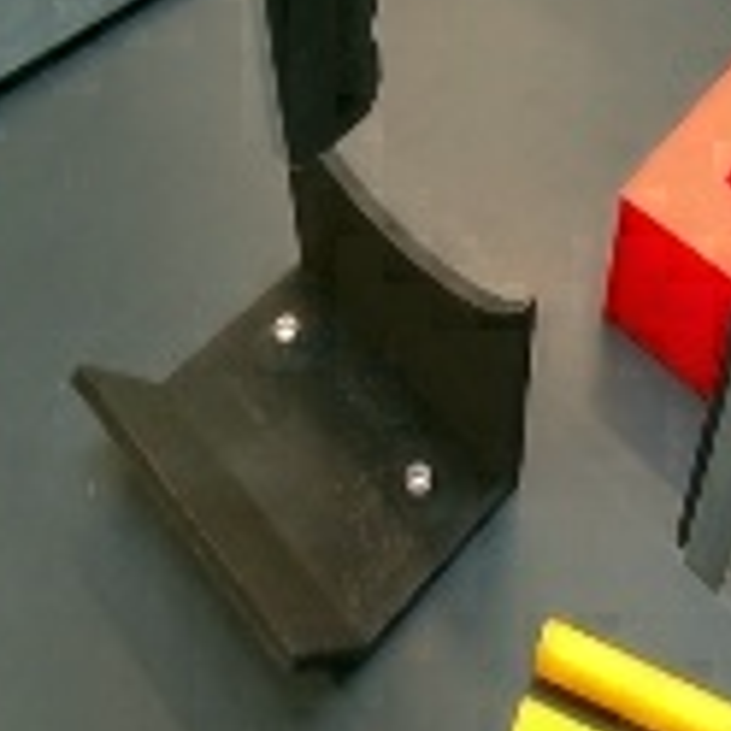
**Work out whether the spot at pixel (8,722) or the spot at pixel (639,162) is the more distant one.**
The spot at pixel (639,162) is the more distant one.

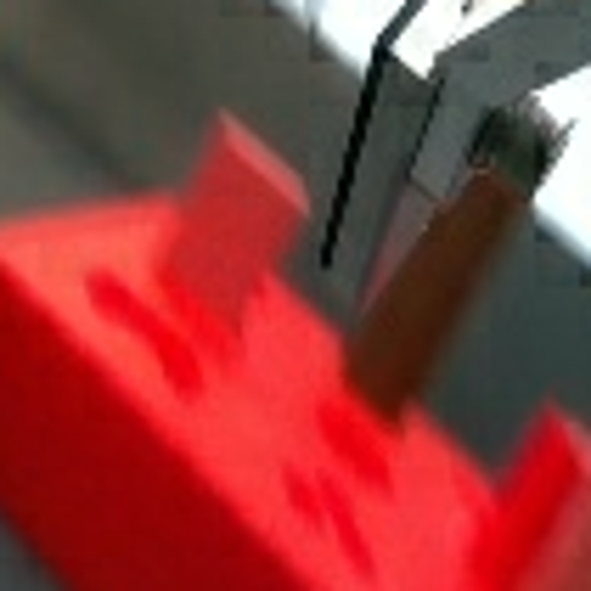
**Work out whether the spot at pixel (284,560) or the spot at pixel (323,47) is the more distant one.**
The spot at pixel (323,47) is the more distant one.

